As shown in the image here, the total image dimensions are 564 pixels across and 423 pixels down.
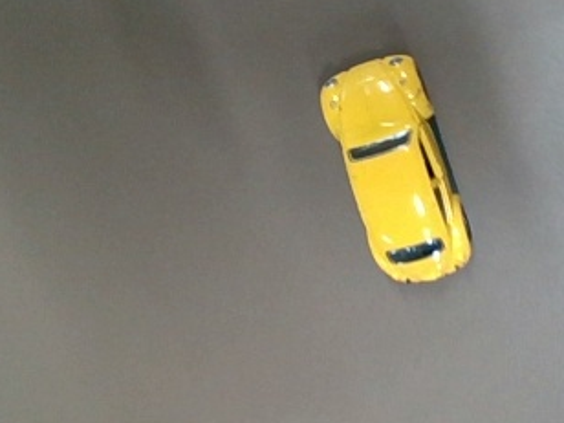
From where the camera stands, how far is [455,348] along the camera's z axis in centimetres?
34.0

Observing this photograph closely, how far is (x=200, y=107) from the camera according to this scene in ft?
1.176

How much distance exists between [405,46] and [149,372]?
0.218 m

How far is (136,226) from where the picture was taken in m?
0.382

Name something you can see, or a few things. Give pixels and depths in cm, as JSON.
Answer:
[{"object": "car", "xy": [400, 167], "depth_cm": 29.2}]

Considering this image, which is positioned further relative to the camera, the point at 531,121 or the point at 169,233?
the point at 169,233

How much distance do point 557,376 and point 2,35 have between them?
324 millimetres

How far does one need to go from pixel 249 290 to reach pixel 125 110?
0.358ft

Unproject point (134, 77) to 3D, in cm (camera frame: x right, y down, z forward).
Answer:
(-7.1, -6.6, 36.6)

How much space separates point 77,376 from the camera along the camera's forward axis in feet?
1.349

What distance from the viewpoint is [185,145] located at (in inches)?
14.36

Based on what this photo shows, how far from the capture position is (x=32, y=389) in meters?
0.422

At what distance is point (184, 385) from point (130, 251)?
7.6 centimetres

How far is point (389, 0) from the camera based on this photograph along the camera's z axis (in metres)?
0.319

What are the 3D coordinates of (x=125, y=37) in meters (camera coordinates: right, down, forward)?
(-0.075, -0.086, 0.363)

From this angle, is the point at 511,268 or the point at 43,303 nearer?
the point at 511,268

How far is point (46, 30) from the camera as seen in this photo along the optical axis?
375 millimetres
